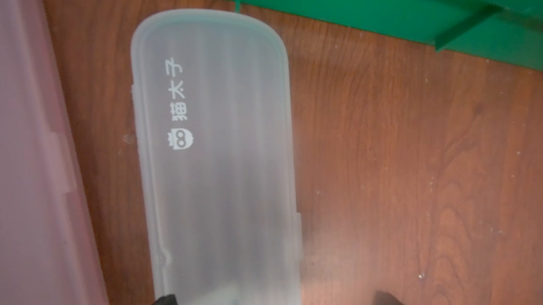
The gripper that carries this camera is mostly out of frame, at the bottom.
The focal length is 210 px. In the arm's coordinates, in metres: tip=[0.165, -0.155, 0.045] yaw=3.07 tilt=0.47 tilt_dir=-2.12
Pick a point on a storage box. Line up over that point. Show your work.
Storage box: at (404, 8)
Where the gripper would land: (267, 275)
Error right in the picture: about 0.069 m
Error up in the picture: about 0.133 m
Picture right, in the arm's axes = (cos(yaw), sin(yaw)) = (cos(3.07), sin(3.07)) = (-0.997, 0.072)
Picture up, in the arm's axes = (-sin(yaw), cos(yaw)) = (-0.072, -0.997)
Move = error right * picture right + error up * picture up = 0.069 * (-0.997, 0.072) + 0.133 * (-0.072, -0.997) = (-0.078, -0.128) m
Target = tip + move = (0.165, -0.155) + (-0.078, -0.128) = (0.087, -0.283) m
Length of the move = sqrt((-0.078)^2 + (-0.128)^2) = 0.150 m
Lined up before the move (within 0.02 m)? 0.150 >= 0.02, so no
